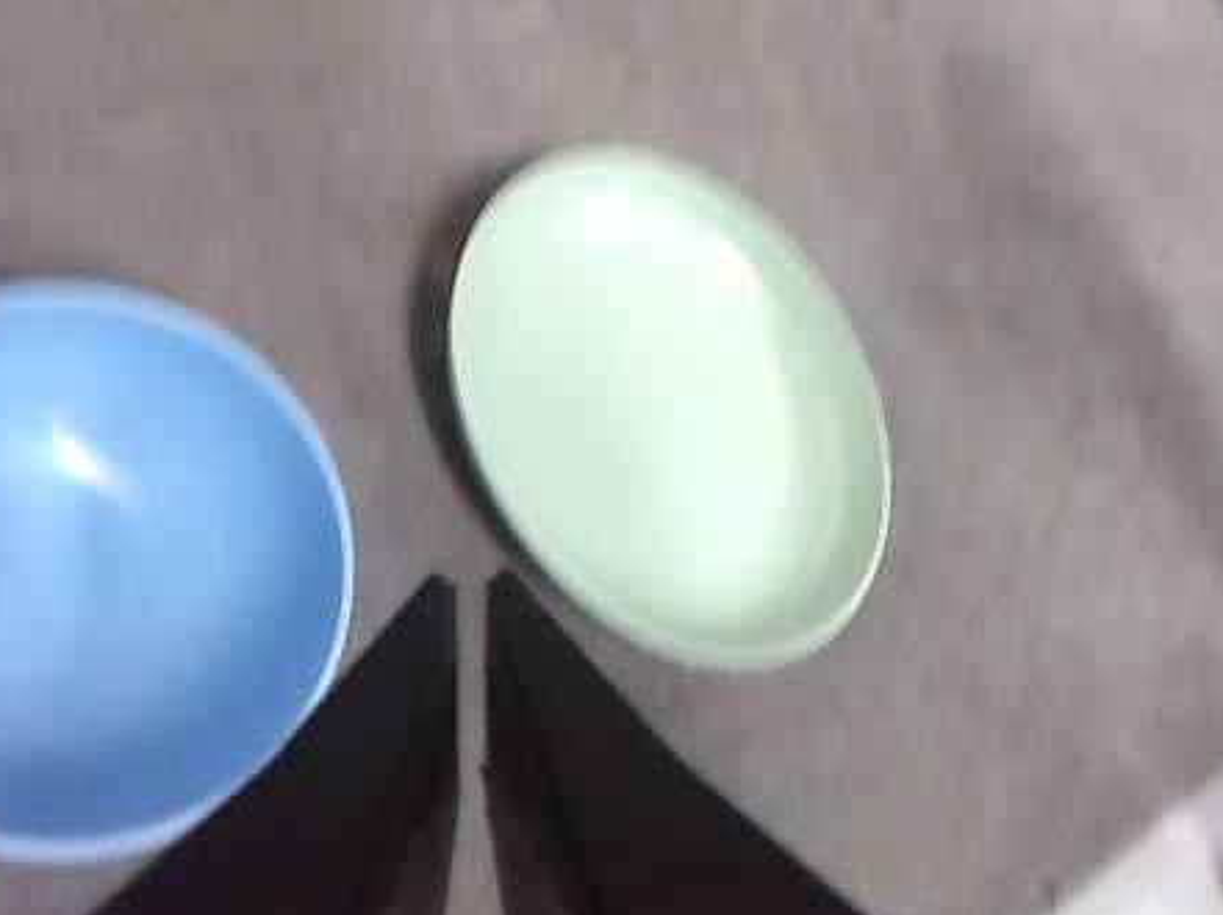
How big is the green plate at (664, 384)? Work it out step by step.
Actual span ≈ 19.9 cm
Edge pixels: (544, 158), (795, 659)
Apparent span = sqrt((795 - 544)^2 + (659 - 158)^2) = 560 px
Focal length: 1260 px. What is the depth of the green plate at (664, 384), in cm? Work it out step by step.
Depth = focal length * actual span / apparent span = 1260 * 19.9 / 560 = 44.8 cm
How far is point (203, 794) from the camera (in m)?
0.30
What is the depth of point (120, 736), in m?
0.33
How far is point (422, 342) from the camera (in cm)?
44.1
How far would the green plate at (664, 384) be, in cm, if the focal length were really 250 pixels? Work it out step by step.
Depth = focal length * actual span / apparent span = 250 * 19.9 / 560 = 8.9 cm
